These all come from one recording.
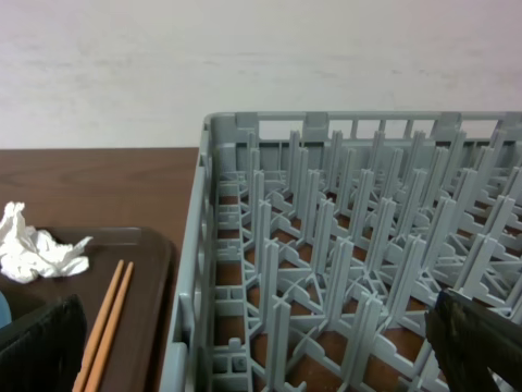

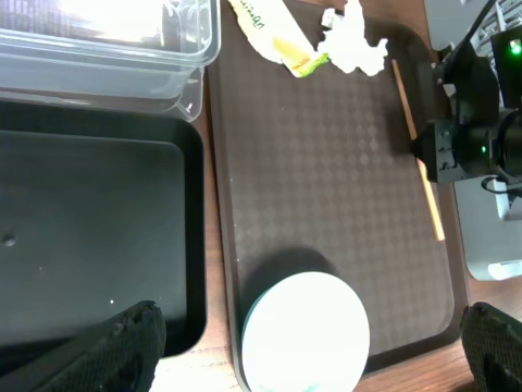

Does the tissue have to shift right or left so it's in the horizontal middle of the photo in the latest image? left
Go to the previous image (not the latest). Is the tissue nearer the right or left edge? left
